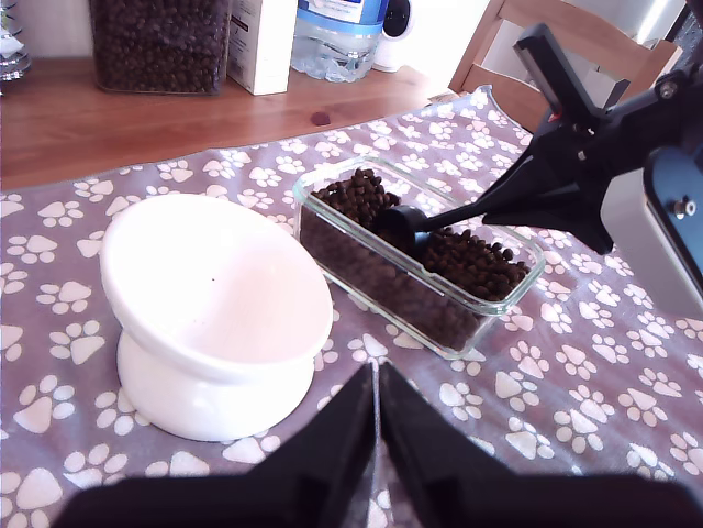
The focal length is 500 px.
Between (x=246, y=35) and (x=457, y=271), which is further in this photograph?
(x=246, y=35)

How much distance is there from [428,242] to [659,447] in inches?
8.62

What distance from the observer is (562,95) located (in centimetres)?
26.0

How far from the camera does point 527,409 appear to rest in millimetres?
349

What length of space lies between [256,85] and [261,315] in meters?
0.433

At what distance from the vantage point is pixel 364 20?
685mm

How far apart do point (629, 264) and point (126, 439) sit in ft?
0.863

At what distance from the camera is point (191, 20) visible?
21.45 inches

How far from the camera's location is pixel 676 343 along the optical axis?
449mm

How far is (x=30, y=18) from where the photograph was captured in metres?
0.552

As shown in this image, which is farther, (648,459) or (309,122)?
(309,122)

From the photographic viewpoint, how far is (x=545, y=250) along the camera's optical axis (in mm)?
517

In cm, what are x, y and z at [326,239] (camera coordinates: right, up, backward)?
(-2.5, 2.3, -37.3)

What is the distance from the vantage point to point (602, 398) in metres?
0.375

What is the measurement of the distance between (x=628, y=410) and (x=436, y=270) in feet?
0.578

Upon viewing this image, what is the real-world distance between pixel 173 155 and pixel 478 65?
63.2 cm

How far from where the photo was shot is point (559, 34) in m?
0.826

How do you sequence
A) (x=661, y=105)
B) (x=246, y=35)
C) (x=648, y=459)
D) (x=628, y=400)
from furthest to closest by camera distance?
(x=246, y=35)
(x=628, y=400)
(x=648, y=459)
(x=661, y=105)

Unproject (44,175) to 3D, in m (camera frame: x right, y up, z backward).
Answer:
(-0.268, 0.081, -0.425)

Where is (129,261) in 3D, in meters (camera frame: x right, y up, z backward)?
(-0.117, 0.005, -0.255)

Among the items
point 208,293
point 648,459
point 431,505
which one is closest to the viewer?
point 431,505

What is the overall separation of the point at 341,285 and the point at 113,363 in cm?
16.7

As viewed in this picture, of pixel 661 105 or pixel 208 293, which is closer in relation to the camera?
pixel 661 105
